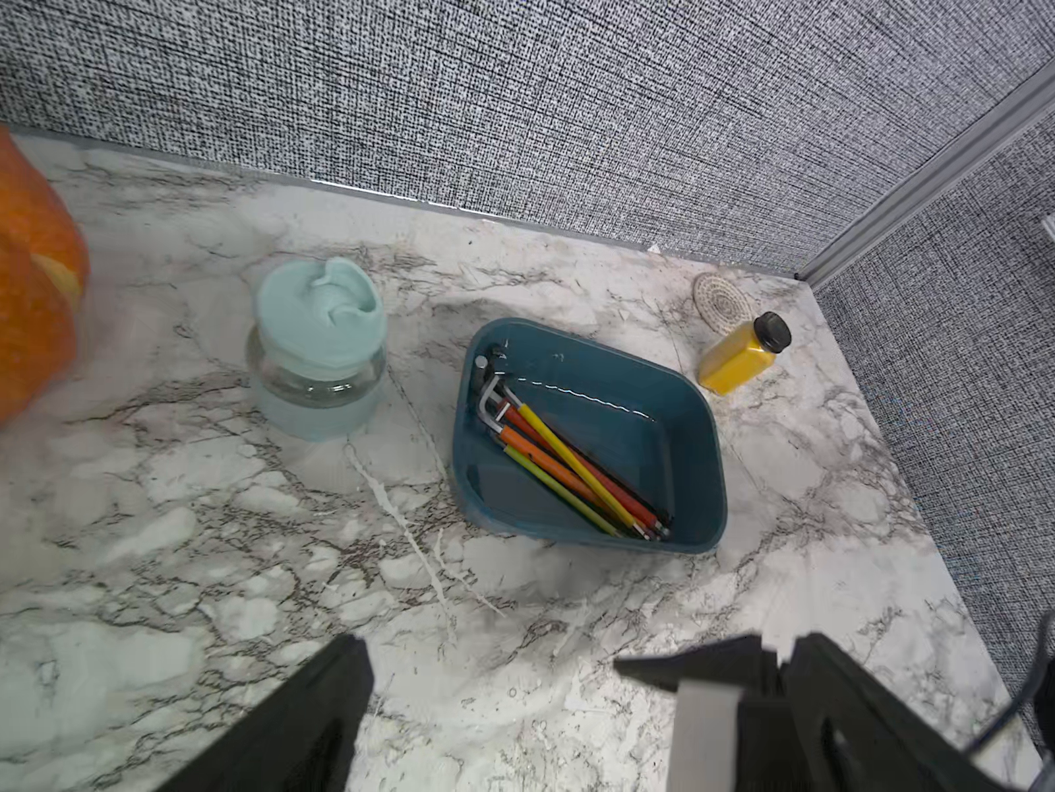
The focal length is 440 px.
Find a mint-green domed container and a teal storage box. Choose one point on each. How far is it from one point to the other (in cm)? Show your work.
Mint-green domed container: at (318, 336), depth ≈ 24.1 cm
Teal storage box: at (626, 408), depth ≈ 45.9 cm
Difference across the image ≈ 19.9 cm
Depth difference = 45.9 - 24.1 = 21.8 cm
Total distance = √(difference across the image² + depth difference²) = √(19.9² + 21.8²) = 29.5 cm
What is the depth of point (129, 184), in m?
0.330
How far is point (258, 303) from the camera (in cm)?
23.4
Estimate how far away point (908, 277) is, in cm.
69.9
